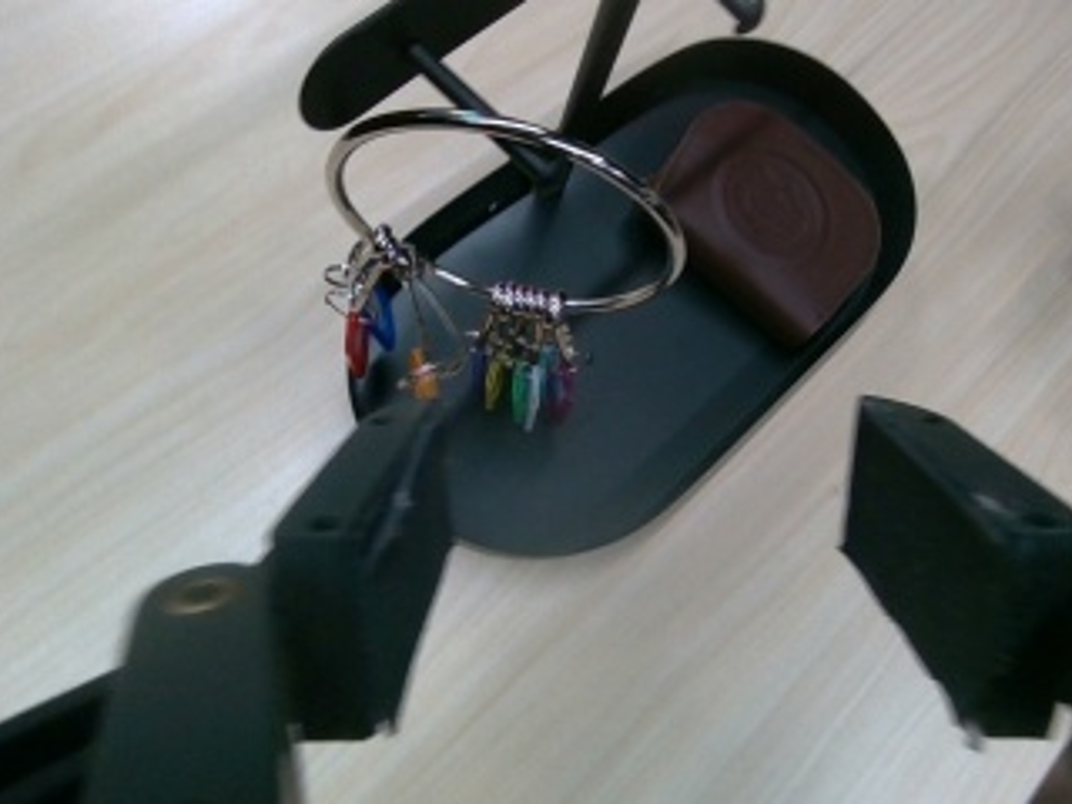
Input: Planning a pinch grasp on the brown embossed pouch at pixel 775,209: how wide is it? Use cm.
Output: Roughly 10.3 cm.
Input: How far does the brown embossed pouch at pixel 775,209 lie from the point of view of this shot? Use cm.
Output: Roughly 32.9 cm.
